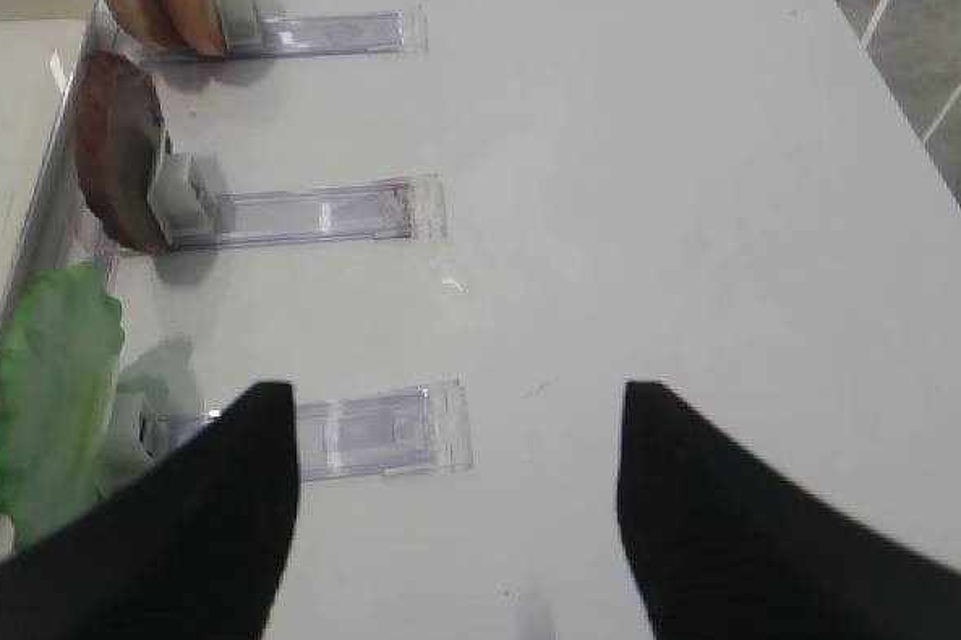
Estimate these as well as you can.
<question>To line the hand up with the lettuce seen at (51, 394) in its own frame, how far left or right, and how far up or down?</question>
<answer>left by 11.9 cm and down by 5.2 cm</answer>
